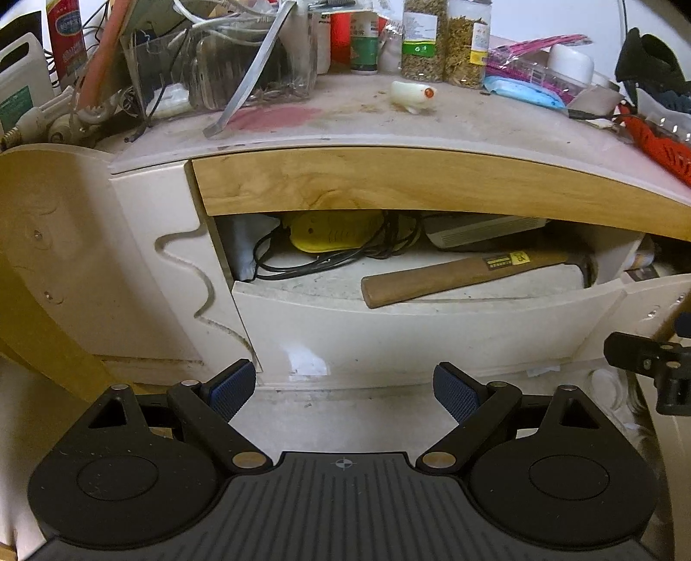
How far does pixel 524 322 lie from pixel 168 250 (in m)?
0.37

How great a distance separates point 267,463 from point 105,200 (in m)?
0.28

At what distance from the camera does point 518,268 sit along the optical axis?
1.066 ft

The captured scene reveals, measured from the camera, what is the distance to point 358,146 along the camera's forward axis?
188 mm

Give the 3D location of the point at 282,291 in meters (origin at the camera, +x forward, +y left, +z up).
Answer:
(0.300, 0.057, 0.000)

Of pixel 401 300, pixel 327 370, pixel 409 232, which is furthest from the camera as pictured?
pixel 327 370

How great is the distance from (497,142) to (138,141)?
0.929 feet

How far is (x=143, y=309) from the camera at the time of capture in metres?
0.32

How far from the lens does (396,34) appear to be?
0.35m

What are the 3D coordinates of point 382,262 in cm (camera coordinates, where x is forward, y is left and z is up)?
(35.7, -4.5, 3.2)

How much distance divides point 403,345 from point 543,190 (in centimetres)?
21.5

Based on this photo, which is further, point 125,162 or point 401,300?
point 401,300

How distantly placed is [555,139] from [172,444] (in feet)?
1.06

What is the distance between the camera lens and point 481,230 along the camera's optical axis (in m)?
0.34

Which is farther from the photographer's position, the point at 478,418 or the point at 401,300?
the point at 401,300

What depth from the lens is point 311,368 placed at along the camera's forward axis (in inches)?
14.87

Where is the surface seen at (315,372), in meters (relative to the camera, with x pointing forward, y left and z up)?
(0.386, 0.033, -0.100)

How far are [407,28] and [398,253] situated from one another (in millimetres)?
293

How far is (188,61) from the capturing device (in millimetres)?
202

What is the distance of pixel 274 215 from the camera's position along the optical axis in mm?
315

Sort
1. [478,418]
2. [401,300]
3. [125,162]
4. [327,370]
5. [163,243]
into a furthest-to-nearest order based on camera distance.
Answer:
[327,370], [401,300], [163,243], [125,162], [478,418]

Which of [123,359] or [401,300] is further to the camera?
[123,359]

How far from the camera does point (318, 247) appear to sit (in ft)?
1.05
